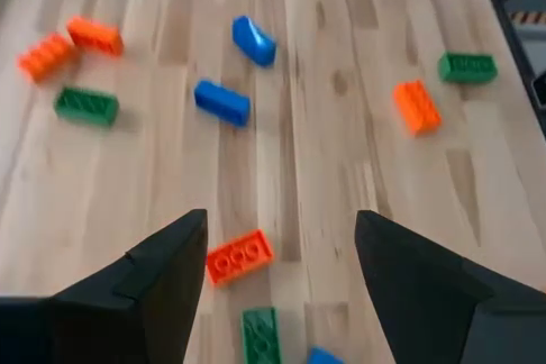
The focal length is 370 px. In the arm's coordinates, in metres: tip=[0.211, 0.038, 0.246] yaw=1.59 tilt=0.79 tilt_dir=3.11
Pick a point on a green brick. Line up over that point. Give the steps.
Green brick: at (260, 333)
Spot straight below the gripper: (254, 304)
Error right in the picture ≈ 0.004 m
Error up in the picture ≈ -0.026 m
Picture right, in the arm's axes = (cos(yaw), sin(yaw)) = (cos(1.59), sin(1.59)) = (-0.019, 1.000)
Picture up, in the arm's axes = (-sin(yaw), cos(yaw)) = (-1.000, -0.019)
Move = error right × picture right + error up × picture up = 0.004 × (-0.019, 1.000) + (-0.026) × (-1.000, -0.019) = (0.026, 0.004) m
New position = tip + move = (0.211, 0.038) + (0.026, 0.004) = (0.237, 0.042) m
Distance to move = √(0.026² + 0.004²) = 0.026 m
Already lined up (within 0.02 m)? 0.026 ≥ 0.02, so no
